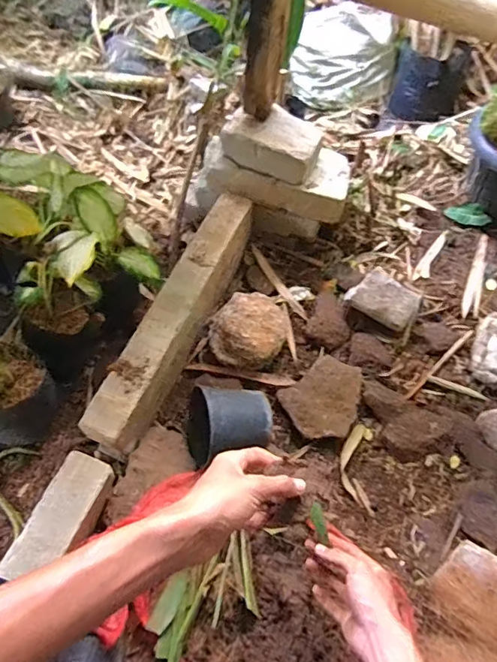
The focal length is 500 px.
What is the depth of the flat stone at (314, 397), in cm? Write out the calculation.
Edges: (276, 397), (360, 397)
Real span ≈ 16.7 cm
Apparent span = 360 − 276 = 84 px
Distance from the camera = focal length × real span ÷ apparent span = 500 × 16.7 ÷ 84 = 99.4 cm
